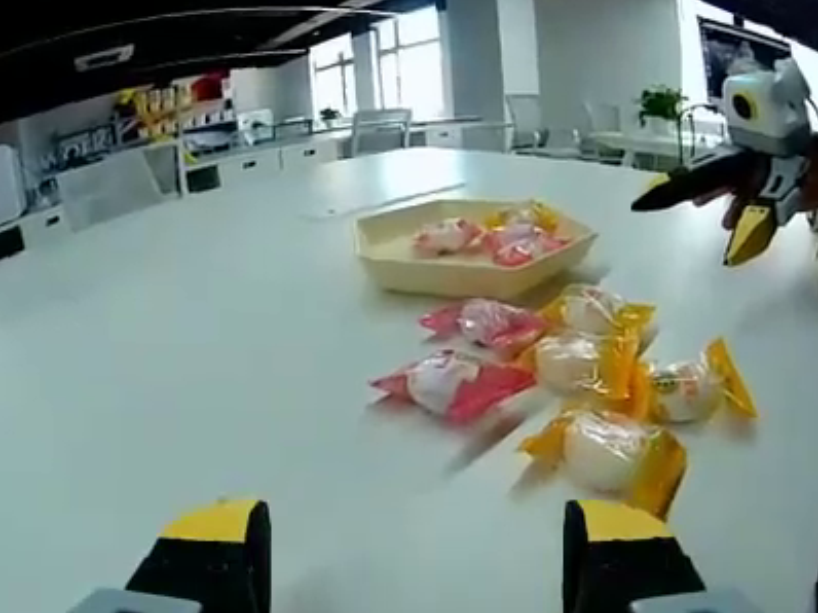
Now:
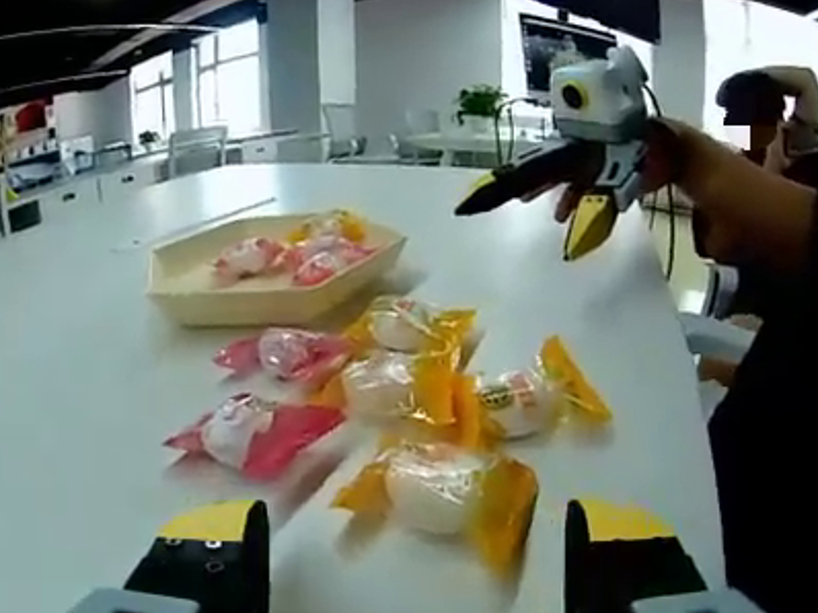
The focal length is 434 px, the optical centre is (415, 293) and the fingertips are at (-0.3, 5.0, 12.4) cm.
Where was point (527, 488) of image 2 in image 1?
[677, 463]
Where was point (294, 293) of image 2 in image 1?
[497, 271]
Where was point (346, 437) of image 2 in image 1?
[532, 399]
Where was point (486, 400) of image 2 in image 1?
[656, 383]
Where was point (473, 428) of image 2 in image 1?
[643, 406]
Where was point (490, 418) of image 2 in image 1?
[657, 402]
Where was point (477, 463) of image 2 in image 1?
[644, 432]
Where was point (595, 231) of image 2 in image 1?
[754, 240]
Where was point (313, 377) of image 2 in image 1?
[511, 345]
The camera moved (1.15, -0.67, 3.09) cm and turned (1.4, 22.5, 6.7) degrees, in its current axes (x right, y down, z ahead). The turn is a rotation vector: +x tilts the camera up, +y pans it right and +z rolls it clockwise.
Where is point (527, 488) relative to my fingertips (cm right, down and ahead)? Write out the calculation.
Same point in image 1: (677, 463)
Lens distortion: too large to triangulate
Estimated depth: about 13.9 cm
Right of the camera: about 3.9 cm
Down from the camera: about 6.9 cm
From the fingertips = (right, down, depth) - fingertips = (3.9, 6.9, 13.9) - (-0.3, 5.0, 12.4) = (4.2, 1.9, 1.5) cm
If I closed now, would that point be between the fingertips? no
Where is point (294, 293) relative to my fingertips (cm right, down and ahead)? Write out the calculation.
Same point in image 1: (497, 271)
Lens distortion: too large to triangulate
Estimated depth: about 24.3 cm
Right of the camera: about -7.0 cm
Down from the camera: about 0.0 cm
From the fingertips = (right, down, depth) - fingertips = (-7.0, 0.0, 24.3) - (-0.3, 5.0, 12.4) = (-6.7, -5.0, 11.9) cm
If I closed now, would that point be between the fingertips? no
